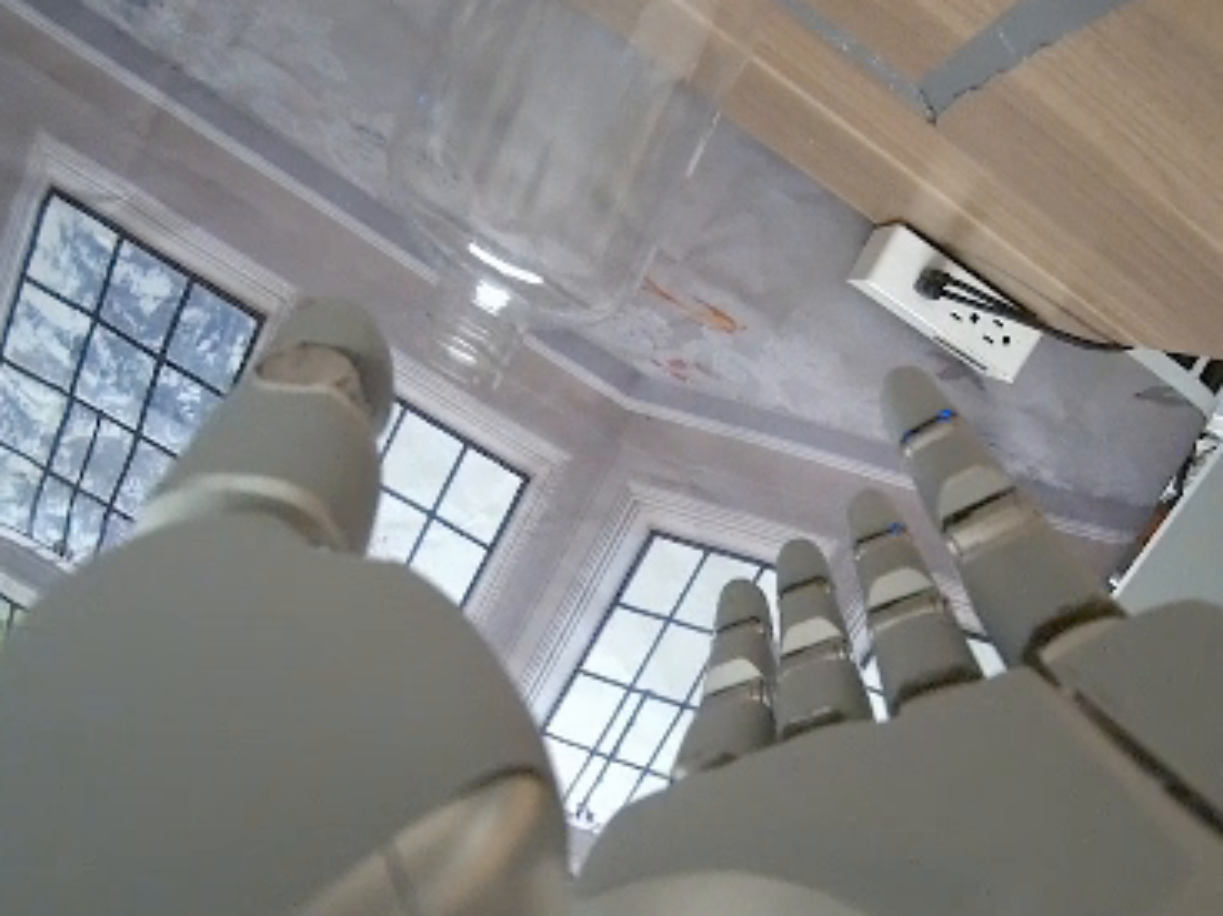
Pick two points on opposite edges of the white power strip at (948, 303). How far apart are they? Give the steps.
Real size ≈ 14.2 cm
Edges: (868, 248), (1024, 356)
Size in pixels = √((1024 − 868)² + (356 − 248)²) = 190 px
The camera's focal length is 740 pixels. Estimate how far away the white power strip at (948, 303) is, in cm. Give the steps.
Depth = focal length × real size / size in pixels = 740 × 14.2 / 190 = 55.3 cm
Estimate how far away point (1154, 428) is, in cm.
65.8
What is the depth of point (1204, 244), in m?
0.296
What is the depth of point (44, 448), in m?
0.612
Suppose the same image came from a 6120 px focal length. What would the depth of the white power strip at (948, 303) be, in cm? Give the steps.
Depth = focal length × real size / size in pixels = 6120 × 14.2 / 190 = 457.4 cm
